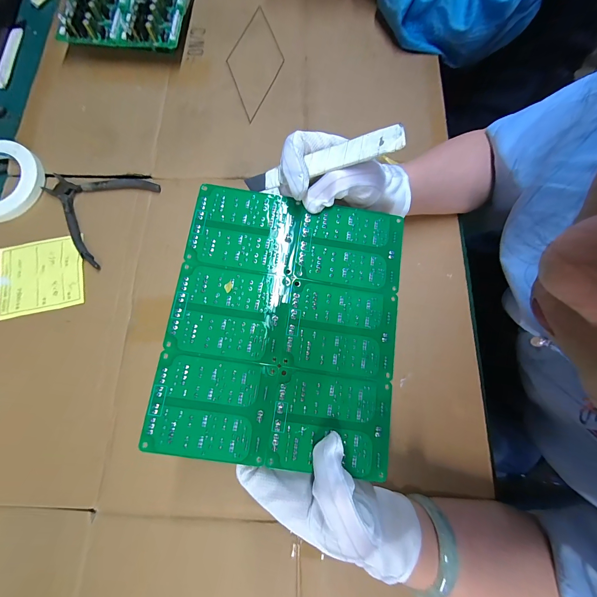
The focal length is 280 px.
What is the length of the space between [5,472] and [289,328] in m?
0.359

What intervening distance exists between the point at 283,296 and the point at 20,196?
0.407 meters

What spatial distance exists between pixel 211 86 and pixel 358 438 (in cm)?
49.2

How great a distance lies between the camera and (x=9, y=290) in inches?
13.53

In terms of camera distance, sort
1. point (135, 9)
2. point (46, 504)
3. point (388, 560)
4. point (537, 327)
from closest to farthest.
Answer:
point (388, 560) → point (537, 327) → point (46, 504) → point (135, 9)

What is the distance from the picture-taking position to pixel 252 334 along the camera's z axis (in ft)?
0.702

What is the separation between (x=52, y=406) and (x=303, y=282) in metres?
0.325

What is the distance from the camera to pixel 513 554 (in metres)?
0.224

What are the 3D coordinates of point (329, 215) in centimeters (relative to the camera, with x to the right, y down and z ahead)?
(2.6, -7.1, 23.7)

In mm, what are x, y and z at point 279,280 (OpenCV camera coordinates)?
(-16, -14, 224)

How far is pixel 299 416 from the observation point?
0.672ft

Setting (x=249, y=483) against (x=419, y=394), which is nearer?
(x=249, y=483)

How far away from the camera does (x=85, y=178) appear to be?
0.379 metres

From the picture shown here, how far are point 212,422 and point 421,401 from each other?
0.740ft

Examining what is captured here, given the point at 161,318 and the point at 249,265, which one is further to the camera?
the point at 161,318

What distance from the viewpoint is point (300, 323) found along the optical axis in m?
0.219

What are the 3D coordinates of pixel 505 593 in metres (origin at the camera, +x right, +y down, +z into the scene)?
(0.158, 0.226, 0.212)

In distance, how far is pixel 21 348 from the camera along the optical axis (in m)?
0.329

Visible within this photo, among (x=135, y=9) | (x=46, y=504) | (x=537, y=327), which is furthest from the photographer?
(x=135, y=9)

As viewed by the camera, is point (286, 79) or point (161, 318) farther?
point (286, 79)

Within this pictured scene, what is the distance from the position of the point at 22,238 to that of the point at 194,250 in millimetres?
306

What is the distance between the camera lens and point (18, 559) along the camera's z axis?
0.902 ft

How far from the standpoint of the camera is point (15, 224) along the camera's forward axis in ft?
1.190
